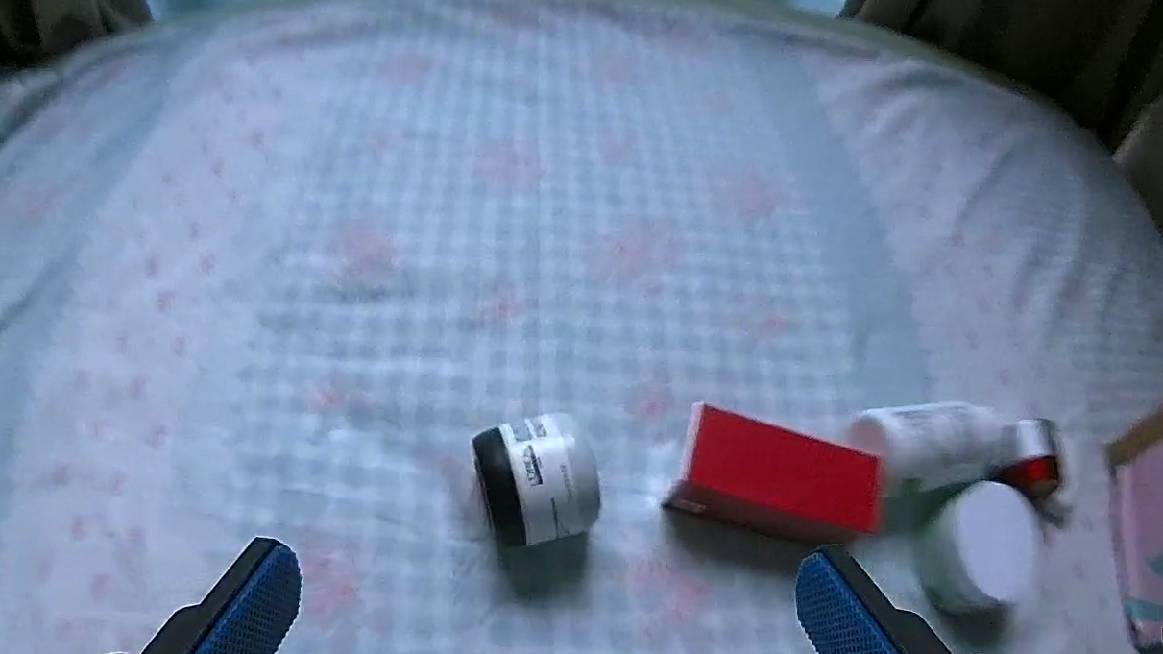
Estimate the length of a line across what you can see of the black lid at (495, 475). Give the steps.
Actual size ~ 4.9 cm
Edge pixels: (485, 431), (512, 545)
Size in the image = sqrt((512 - 485)**2 + (545 - 431)**2) = 117 px
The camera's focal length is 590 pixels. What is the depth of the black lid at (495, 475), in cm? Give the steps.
Depth = focal length * actual size / size in the image = 590 * 4.9 / 117 = 24.7 cm
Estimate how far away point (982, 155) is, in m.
0.433
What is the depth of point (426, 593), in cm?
25.0
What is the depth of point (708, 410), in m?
0.259
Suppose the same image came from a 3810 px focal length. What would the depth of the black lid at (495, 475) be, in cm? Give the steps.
Depth = focal length * actual size / size in the image = 3810 * 4.9 / 117 = 159.6 cm
